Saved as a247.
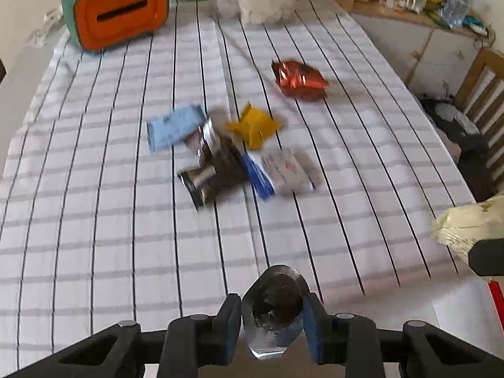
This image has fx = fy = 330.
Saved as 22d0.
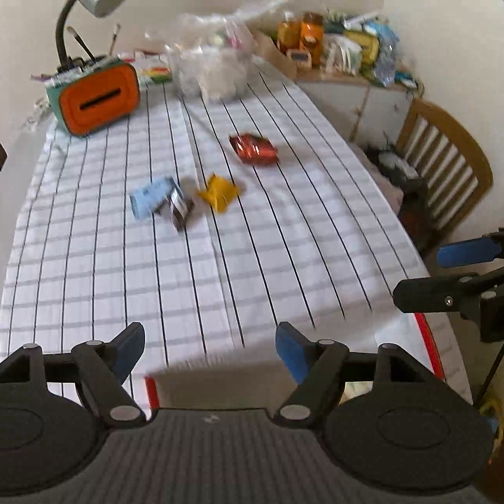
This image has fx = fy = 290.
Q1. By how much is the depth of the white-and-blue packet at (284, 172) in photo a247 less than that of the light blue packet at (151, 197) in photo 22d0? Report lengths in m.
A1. 0.076

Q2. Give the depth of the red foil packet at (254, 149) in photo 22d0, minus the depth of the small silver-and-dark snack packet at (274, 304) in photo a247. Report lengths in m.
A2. 0.296

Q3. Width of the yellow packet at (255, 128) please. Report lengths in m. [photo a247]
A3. 0.052

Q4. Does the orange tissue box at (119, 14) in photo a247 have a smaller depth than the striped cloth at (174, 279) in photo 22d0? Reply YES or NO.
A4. NO

